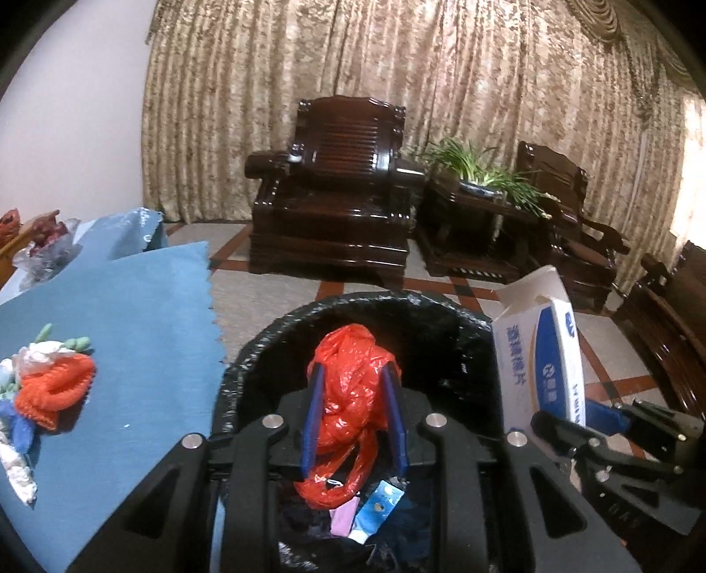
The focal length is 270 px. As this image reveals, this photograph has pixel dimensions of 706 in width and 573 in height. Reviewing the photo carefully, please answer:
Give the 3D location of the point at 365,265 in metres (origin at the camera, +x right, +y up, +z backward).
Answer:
(0.054, 0.166, -1.288)

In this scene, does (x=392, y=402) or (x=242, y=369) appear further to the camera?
(x=242, y=369)

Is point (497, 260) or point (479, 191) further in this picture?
point (497, 260)

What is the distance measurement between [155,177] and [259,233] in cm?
160.4

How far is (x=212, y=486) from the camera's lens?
0.057 m

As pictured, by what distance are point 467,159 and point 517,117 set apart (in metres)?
0.792

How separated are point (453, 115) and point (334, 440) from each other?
6.662 feet

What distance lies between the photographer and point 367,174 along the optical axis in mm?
1570

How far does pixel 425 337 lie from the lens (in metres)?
0.334

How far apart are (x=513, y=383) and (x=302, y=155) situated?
1.738 meters

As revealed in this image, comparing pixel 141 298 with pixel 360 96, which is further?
pixel 360 96

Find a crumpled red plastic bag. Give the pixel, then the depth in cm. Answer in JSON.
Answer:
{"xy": [353, 396], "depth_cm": 12.0}

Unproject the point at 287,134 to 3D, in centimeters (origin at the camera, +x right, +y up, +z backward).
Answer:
(-47.3, 119.1, -164.3)

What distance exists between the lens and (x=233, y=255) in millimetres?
1522

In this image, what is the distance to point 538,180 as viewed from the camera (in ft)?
4.844

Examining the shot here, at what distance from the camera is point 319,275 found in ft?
4.624

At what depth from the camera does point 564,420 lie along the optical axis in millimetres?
108

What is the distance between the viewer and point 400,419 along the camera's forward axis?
0.083 metres
